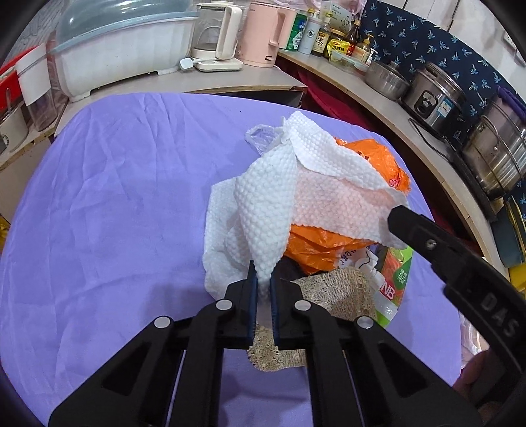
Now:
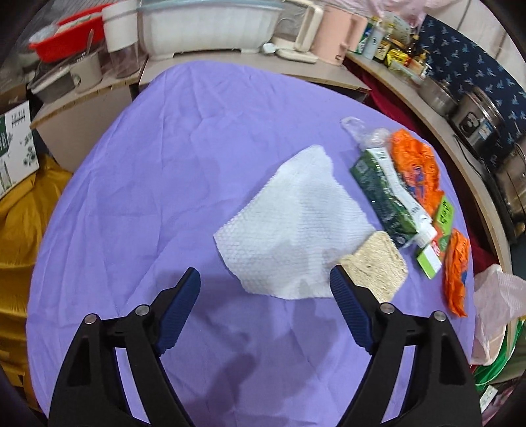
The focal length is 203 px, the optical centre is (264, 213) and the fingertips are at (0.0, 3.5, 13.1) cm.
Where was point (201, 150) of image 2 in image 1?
[77, 224]
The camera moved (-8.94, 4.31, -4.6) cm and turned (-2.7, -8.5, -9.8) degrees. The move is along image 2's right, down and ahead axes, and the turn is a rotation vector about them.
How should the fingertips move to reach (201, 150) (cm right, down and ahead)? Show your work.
Same point in image 1: (77, 224)
Lens distortion: too large to triangulate
Depth by eye ≈ 20.4 cm
Right of the camera ≈ -6.8 cm
Down from the camera ≈ -6.7 cm
From the fingertips = (right, down, depth) − fingertips = (-6.8, -6.7, 20.4) − (0.0, 3.5, 13.1) = (-6.8, -10.2, 7.3) cm
Between the fingers? no
